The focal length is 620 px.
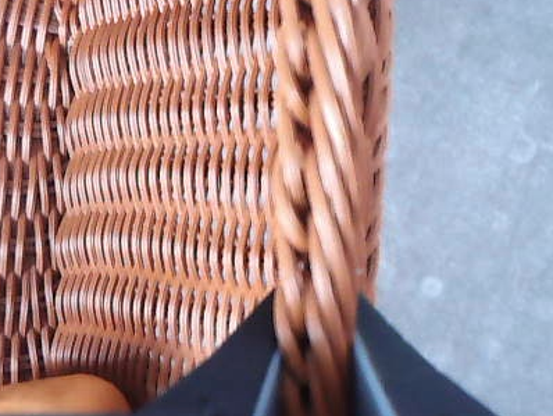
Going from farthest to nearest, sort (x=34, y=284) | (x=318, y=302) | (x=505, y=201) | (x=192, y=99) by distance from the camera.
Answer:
(x=505, y=201) > (x=34, y=284) > (x=192, y=99) > (x=318, y=302)

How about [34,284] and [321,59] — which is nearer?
[321,59]

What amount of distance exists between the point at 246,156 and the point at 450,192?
16.3cm

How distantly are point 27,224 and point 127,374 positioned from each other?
0.070 m

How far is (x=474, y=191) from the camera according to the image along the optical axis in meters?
0.317

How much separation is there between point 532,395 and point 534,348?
0.021 meters

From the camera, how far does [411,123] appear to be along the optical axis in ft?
1.108

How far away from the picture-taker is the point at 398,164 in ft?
1.105

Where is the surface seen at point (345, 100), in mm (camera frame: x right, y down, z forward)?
(11, -17, 96)

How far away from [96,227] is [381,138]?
0.434 feet

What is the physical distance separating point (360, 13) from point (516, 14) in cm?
26.4

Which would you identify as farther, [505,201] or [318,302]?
[505,201]

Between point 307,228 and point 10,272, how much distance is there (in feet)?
0.564

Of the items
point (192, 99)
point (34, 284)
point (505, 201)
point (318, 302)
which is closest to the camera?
point (318, 302)

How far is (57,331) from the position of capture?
0.239 meters

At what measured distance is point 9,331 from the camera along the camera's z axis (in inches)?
9.22

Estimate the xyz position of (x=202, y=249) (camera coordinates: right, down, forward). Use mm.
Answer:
(-23, 13, 198)

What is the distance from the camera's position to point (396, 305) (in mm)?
323

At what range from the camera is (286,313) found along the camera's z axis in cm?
9.6

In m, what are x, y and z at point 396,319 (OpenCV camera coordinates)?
(0.062, 0.057, 0.322)

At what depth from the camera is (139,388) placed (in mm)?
210

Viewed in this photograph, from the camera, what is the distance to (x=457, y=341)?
1.007 ft

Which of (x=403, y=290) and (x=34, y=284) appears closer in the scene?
(x=34, y=284)
